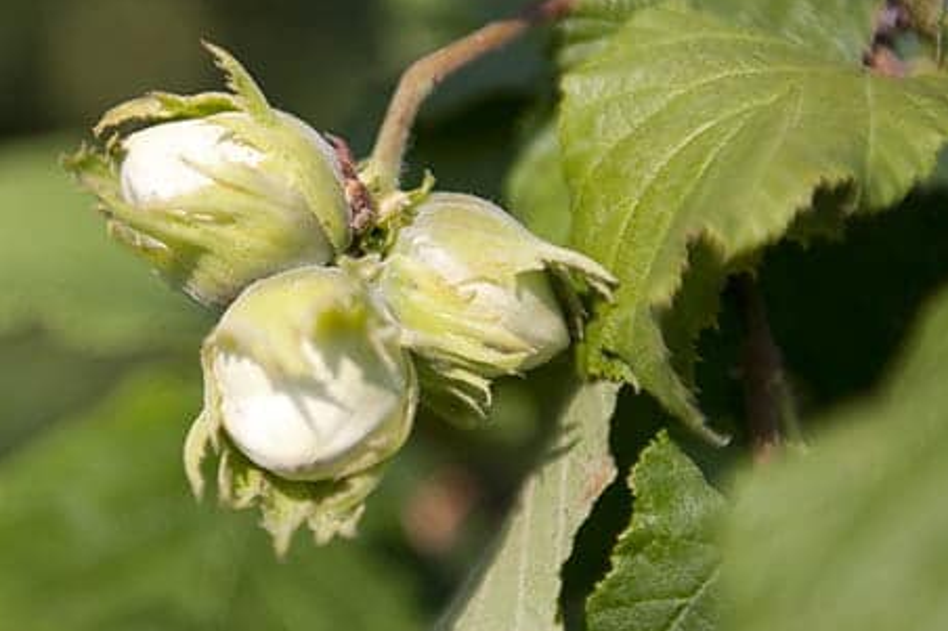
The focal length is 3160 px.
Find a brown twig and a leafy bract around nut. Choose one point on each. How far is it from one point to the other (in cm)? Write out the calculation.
Brown twig: at (443, 70), depth ≈ 30.5 cm
Leafy bract around nut: at (300, 403), depth ≈ 27.7 cm
Difference in the image plane ≈ 3.4 cm
Depth difference = 30.5 - 27.7 = 2.8 cm
Straight-line distance = √(difference in the image plane² + depth difference²) = √(3.4² + 2.8²) = 4.4 cm
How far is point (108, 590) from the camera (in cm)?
36.5
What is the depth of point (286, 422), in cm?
27.7
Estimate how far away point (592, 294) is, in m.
0.285
